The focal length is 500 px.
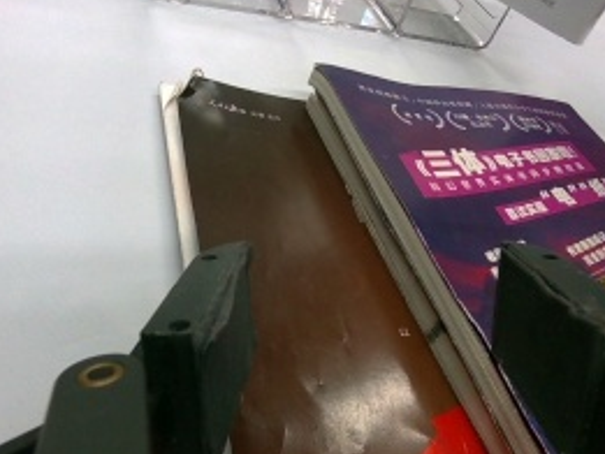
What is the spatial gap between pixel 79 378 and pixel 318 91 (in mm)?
184

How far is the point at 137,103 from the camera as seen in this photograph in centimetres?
21.6

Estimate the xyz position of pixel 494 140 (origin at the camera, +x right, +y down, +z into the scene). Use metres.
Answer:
(0.094, -0.042, 0.241)

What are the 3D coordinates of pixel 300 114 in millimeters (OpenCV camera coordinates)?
(-1, -52, 236)

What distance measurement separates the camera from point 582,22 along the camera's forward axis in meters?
0.29

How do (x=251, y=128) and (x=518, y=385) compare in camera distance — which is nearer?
(x=518, y=385)

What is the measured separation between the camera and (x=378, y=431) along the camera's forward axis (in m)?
0.14

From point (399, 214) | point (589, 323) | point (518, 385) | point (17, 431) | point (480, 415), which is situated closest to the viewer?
point (589, 323)

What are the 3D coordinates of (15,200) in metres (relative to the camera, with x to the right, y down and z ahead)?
(-0.091, -0.008, 0.165)

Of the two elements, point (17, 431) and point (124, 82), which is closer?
point (17, 431)

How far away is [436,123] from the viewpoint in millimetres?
233

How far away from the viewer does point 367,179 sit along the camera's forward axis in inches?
7.74

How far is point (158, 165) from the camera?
0.19 metres

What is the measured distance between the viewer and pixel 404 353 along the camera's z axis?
0.16 m

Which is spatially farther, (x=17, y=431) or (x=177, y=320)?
(x=17, y=431)

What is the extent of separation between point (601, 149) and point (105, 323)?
27.1cm

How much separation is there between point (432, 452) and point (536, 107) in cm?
21.9

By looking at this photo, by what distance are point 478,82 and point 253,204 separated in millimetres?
219

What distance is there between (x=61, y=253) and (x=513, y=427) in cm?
14.1

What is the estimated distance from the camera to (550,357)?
0.272 ft

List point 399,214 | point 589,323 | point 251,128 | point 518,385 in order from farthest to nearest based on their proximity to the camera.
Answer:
point 251,128, point 399,214, point 518,385, point 589,323

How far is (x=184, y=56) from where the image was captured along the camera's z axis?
249mm

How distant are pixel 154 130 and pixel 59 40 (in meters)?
0.07
